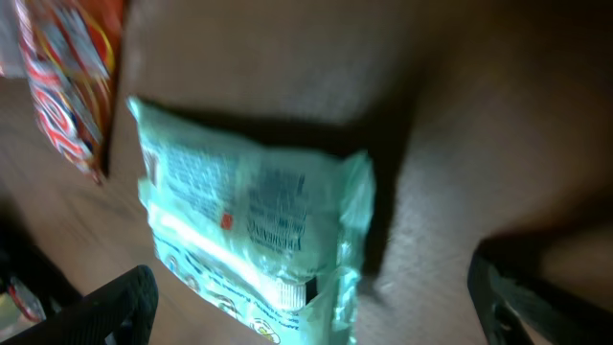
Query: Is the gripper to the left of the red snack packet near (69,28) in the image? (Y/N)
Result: N
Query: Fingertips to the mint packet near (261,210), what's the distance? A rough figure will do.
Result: Something like 27 millimeters.
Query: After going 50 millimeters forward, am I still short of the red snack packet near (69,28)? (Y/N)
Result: Y
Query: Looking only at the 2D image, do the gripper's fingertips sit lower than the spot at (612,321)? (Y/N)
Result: N.
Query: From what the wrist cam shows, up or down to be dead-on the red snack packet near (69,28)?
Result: The gripper should go up.
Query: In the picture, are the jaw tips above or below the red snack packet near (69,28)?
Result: The jaw tips appear below the red snack packet near (69,28) in the picture.
